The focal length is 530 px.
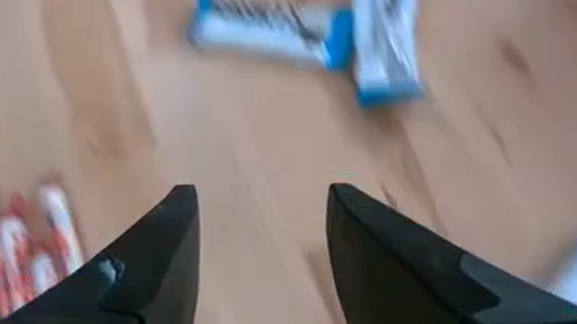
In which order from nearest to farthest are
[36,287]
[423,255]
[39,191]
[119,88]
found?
1. [423,255]
2. [36,287]
3. [39,191]
4. [119,88]

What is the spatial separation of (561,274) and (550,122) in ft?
0.218

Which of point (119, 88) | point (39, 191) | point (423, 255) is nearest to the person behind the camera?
point (423, 255)

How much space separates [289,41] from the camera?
0.870 feet

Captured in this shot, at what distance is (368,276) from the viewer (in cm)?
8.9

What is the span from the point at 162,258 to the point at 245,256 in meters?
0.167

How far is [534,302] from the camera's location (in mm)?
67

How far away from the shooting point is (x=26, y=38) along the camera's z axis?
29.4 centimetres

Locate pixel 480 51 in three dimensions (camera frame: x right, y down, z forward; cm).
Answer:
(9.0, -5.3, 26.0)

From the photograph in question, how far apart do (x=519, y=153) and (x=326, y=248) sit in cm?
9.3

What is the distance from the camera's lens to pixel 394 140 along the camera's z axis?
24.8cm

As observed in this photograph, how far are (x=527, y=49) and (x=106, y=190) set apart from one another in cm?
21.2

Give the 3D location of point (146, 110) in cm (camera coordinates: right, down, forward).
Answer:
(-7.4, -2.7, 26.7)

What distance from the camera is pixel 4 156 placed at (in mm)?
266

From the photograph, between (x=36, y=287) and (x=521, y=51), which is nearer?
(x=36, y=287)

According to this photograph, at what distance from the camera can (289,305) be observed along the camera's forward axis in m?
0.227

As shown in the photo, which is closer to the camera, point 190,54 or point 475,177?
point 475,177

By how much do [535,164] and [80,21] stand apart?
0.248 metres

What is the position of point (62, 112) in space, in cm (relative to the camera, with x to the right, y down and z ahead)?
(-12.2, -2.6, 27.2)

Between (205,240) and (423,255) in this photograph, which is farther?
(205,240)

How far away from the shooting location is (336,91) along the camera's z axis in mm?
260

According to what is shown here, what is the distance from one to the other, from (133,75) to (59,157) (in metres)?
0.059

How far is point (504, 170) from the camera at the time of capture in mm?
238
